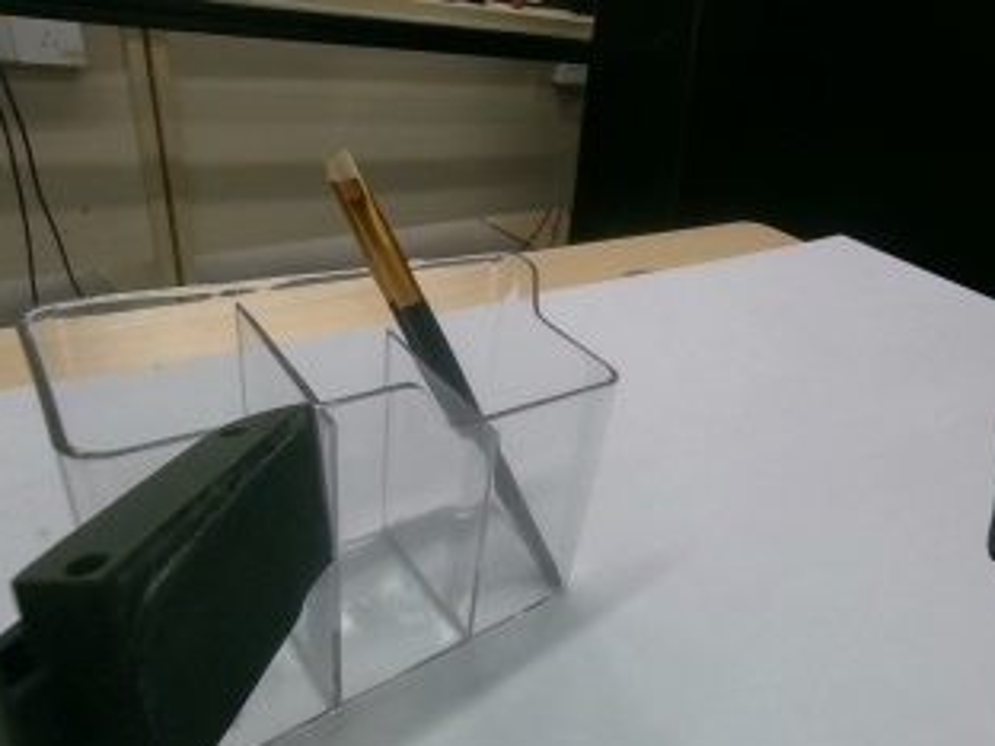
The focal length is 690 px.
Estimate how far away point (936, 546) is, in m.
0.295
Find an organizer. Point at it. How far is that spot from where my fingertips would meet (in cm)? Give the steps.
Where the fingertips would meet: pixel (650, 428), depth ≈ 11.4 cm
Organizer: pixel (164, 361), depth ≈ 16.3 cm
Forward = object depth - fingertip depth = 16.3 - 11.4 = 4.9 cm
Right of the fingertips ≈ -11.1 cm
Down from the fingertips ≈ -1.2 cm
Total distance = sqrt(forward^2 + right^2 + down^2) = sqrt(4.9^2 + (-11.1)^2 + (-1.2)^2) = 12.2 cm
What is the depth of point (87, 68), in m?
1.102
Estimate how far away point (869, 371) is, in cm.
43.2
